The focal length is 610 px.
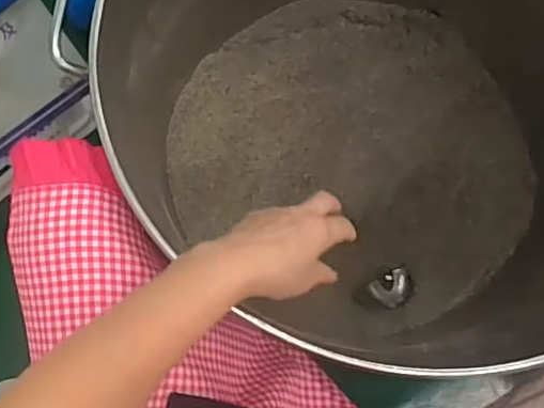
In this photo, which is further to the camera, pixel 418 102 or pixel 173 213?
pixel 418 102

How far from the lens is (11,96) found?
0.68 meters

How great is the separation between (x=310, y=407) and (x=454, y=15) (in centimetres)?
62.2

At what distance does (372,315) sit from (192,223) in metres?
0.27

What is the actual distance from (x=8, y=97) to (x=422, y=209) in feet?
1.85

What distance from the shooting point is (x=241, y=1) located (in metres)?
0.88

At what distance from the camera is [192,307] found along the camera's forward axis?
16.34 inches

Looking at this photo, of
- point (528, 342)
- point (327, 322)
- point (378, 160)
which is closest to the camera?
point (528, 342)

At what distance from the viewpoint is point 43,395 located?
13.47 inches

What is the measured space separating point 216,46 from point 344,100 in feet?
0.70

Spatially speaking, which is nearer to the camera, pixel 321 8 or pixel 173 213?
pixel 173 213

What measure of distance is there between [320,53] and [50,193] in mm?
611

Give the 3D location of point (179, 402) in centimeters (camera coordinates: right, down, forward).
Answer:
(-7.6, 15.9, 48.6)

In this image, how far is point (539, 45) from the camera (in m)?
0.82

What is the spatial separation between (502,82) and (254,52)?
1.176 ft

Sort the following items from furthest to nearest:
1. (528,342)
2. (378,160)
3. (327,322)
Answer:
(378,160)
(327,322)
(528,342)

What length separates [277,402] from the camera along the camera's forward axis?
22.93 inches

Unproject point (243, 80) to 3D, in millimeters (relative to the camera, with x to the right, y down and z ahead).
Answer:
(-49, -190, 946)

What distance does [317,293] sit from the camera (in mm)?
815

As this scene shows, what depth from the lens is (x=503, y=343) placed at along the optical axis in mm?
562

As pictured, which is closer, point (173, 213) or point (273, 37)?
point (173, 213)

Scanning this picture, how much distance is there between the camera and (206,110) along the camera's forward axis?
0.91 m

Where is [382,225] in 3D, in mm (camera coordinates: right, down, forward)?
(150, 31, 895)
